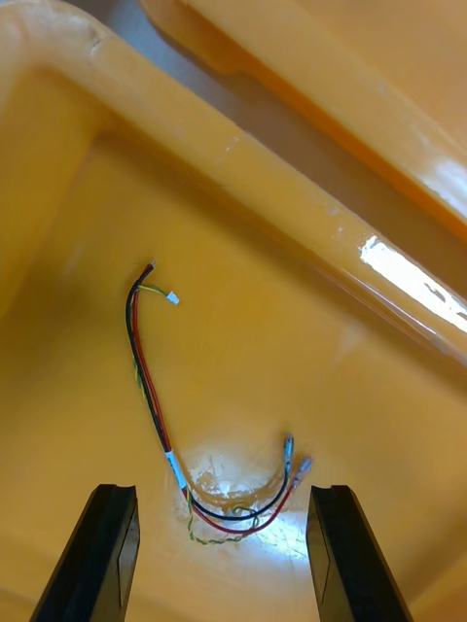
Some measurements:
1. How far is the point at <116, 280> from the point at <365, 179> in centimeters? Round it.
That's roughly 12 cm.
2. I'd like to know the distance between the point at <321, 438> and the point at <20, 213>. [centimeters] Round it.
18 cm or so.
3. Along the viewing direction, how far away is the point at <237, 398> in centimeters? Round it.
20 cm from the camera.
4. So how far away from us is the point at <250, 601> in this picture in centimeters? Round it.
The depth is 25 cm.
